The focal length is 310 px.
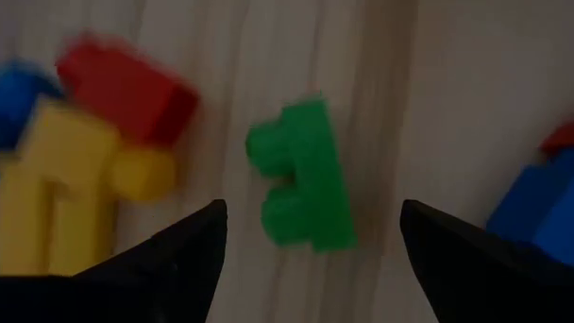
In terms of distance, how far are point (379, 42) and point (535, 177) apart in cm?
9.9

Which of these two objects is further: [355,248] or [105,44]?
[355,248]

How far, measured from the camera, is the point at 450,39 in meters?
0.155

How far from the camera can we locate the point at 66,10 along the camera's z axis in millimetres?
167

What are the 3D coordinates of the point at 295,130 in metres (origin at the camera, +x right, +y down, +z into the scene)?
(0.003, -0.012, 0.124)

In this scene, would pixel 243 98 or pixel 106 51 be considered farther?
pixel 243 98

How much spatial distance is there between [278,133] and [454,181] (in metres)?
0.094

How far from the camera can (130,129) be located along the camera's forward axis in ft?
0.429

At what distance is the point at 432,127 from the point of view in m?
0.154

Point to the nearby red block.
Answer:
(129, 85)

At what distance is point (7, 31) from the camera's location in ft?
0.552

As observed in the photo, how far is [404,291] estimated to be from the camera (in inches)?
5.96

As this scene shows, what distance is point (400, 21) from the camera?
15.7 cm

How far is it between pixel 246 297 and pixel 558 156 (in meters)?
0.164

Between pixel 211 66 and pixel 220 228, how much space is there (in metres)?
0.099

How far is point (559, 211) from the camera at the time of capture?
0.393ft

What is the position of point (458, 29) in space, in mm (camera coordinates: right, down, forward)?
(88, -68, 155)

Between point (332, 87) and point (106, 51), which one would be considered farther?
point (332, 87)
